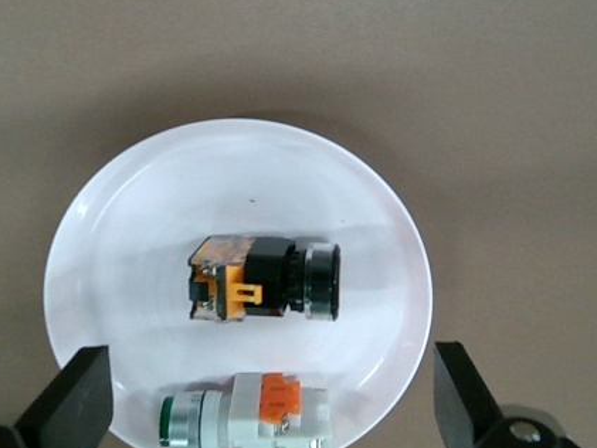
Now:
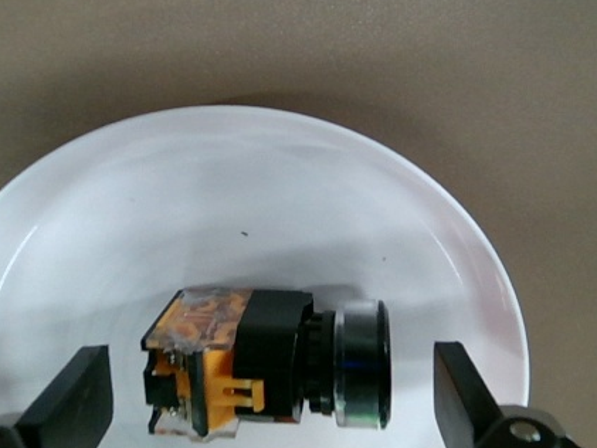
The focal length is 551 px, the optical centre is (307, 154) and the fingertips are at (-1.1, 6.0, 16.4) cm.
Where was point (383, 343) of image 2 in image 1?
[335, 268]
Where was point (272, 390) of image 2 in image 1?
[267, 293]
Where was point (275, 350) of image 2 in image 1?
[269, 268]
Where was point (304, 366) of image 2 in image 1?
[286, 279]
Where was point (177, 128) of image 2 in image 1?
[209, 132]
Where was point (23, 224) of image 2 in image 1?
[110, 191]
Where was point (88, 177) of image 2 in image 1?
[151, 163]
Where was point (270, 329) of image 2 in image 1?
[266, 256]
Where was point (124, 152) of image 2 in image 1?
[175, 147]
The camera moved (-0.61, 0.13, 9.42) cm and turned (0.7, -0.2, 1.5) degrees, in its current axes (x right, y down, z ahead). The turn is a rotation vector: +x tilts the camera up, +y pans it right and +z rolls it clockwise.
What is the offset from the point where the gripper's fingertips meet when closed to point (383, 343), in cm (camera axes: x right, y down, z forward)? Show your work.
Same point in image 1: (335, 268)
Lens distortion: small
Without the rotation = (335, 268) rotated by (-0.7, 0.2, -1.5) degrees = (340, 274)
Parallax in y = 274 - 343 = -69 px
Pixels from centre = 274 - 154 = 120 px
Depth = (focal length * move down - pixels from centre * move ahead) / parallax = (551 * 0.13 - 120 * 9.42) / (-69) = (71.63 - 1130.4) / (-69) = -1058.77 / (-69) = 15.3 cm
Right of the camera = (x - centre x) * depth / focal length = (383 - 307) * 15.3 / 551 = 2.1 cm
Down from the camera = (y - centre y) * depth / focal length = (343 - 154) * 15.3 / 551 = 5.2 cm
Offset = (right, down, depth) - fingertips = (2.1, 5.2, 15.3) - (-1.1, 6.0, 16.4) = (3.2, -0.8, -1.1) cm
Between the fingers? maybe
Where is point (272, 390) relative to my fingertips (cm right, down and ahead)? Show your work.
Same point in image 1: (267, 293)
Lens distortion: small
Without the rotation = (267, 293) rotated by (-0.7, 0.2, -1.5) degrees = (273, 301)
Parallax in y = 301 - 390 = -89 px
Pixels from centre = 301 - 154 = 147 px
Depth = (focal length * move down - pixels from centre * move ahead) / parallax = (551 * 0.13 - 147 * 9.42) / (-89) = (71.63 - 1384.74) / (-89) = -1313.11 / (-89) = 14.8 cm
Right of the camera = (x - centre x) * depth / focal length = (272 - 307) * 14.8 / 551 = -0.9 cm
Down from the camera = (y - centre y) * depth / focal length = (390 - 154) * 14.8 / 551 = 6.3 cm
Offset = (right, down, depth) - fingertips = (-0.9, 6.3, 14.8) - (-1.1, 6.0, 16.4) = (0.2, 0.3, -1.6) cm
Between the fingers? yes
